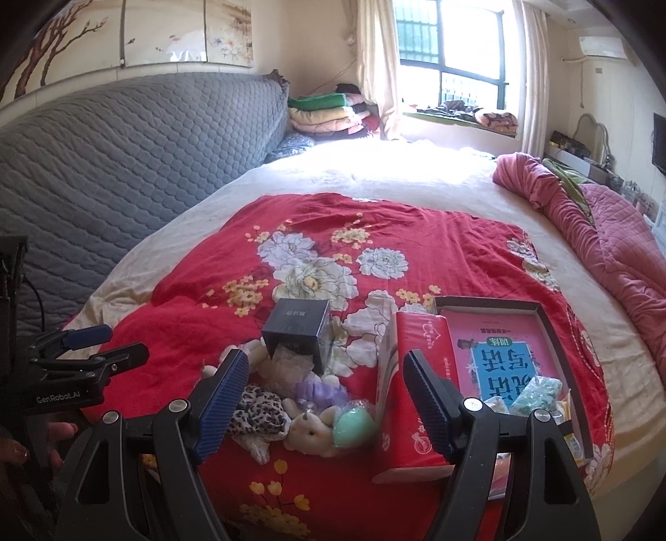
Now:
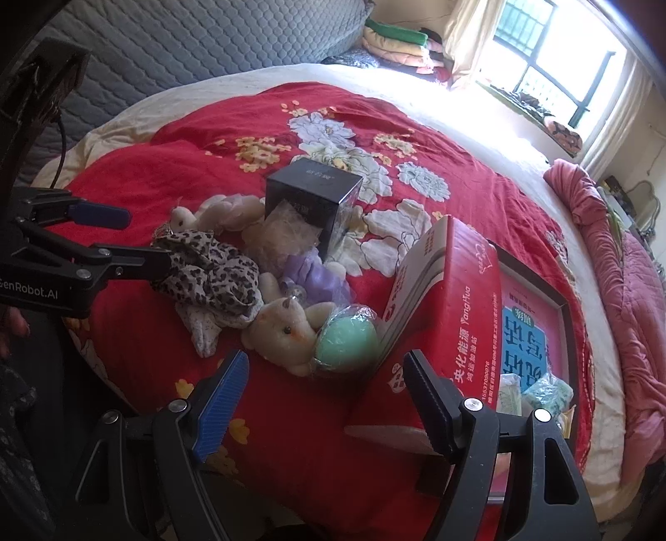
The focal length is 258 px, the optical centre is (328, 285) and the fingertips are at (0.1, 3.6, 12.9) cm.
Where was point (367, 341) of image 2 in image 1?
[365, 422]
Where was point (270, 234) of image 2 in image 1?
[278, 372]
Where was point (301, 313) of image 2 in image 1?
[317, 419]
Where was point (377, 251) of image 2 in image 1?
[359, 350]
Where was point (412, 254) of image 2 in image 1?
[382, 347]
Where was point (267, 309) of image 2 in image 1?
[295, 423]
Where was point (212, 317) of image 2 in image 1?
[261, 438]
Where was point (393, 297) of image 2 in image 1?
[378, 384]
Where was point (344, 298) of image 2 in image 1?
[341, 400]
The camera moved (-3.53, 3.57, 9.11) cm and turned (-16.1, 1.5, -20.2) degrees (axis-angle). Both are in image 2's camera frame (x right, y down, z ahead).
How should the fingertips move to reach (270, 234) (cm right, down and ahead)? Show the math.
Match in image 1: (278, 372)
Lens distortion: too large to triangulate
Depth by eye ~ 21.0 cm
Right of the camera = (x - centre x) * depth / focal length = (270 - 328) * 21.0 / 258 = -4.7 cm
Down from the camera = (y - centre y) * depth / focal length = (234 - 285) * 21.0 / 258 = -4.2 cm
Offset = (right, down, depth) - fingertips = (-4.7, -4.2, 21.0) - (0.1, 3.6, 12.9) = (-4.8, -7.8, 8.1) cm
Is that point where the fingertips would close? no
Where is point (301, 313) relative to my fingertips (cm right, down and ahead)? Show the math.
Match in image 1: (317, 419)
Lens distortion: too large to triangulate
Depth by eye ~ 18.0 cm
Right of the camera = (x - centre x) * depth / focal length = (301 - 328) * 18.0 / 258 = -1.9 cm
Down from the camera = (y - centre y) * depth / focal length = (313 - 285) * 18.0 / 258 = 2.0 cm
Offset = (right, down, depth) - fingertips = (-1.9, 2.0, 18.0) - (0.1, 3.6, 12.9) = (-2.0, -1.6, 5.1) cm
Is that point where the fingertips would close? no
